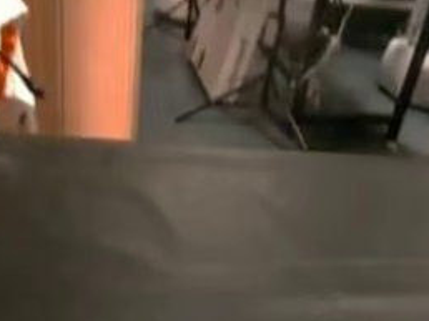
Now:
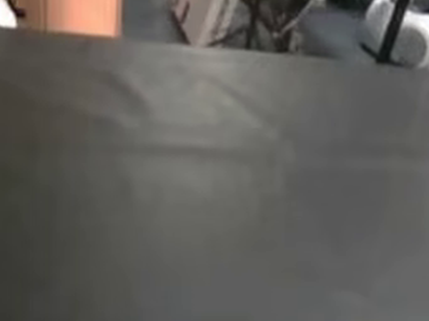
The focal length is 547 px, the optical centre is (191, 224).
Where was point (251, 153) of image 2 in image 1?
[298, 296]
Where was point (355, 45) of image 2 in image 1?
[372, 87]
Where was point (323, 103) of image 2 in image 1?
[371, 219]
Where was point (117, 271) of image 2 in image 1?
out of view
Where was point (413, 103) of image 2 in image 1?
out of view
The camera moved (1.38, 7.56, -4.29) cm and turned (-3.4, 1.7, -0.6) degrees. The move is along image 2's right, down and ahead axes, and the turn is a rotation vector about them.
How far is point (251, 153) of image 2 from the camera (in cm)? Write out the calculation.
In image 1: (298, 296)
Lens distortion: small
Without the rotation = (298, 296) rotated by (3.4, -1.7, 0.6) degrees = (280, 264)
Shift in y = 264 − 153 = 111 px
Pixels from centre = 264 − 224 = 40 px
Depth = (focal length × move down − pixels from centre × move ahead) ÷ shift = (547 × 7.56 − 40 × (-4.29)) ÷ 111 = (4135.32 − (-171.6)) ÷ 111 = 4306.92 ÷ 111 = 38.8 cm
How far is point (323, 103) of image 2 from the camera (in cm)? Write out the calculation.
In image 1: (371, 219)
Lens distortion: small
Without the rotation = (371, 219) rotated by (3.4, -1.7, 0.6) degrees = (354, 188)
Shift in y = 188 − 103 = 85 px
Pixels from centre = 188 − 224 = -36 px
Depth = (focal length × move down − pixels from centre × move ahead) ÷ shift = (547 × 7.56 − (-36) × (-4.29)) ÷ 85 = (4135.32 − 154.44) ÷ 85 = 3980.88 ÷ 85 = 46.8 cm
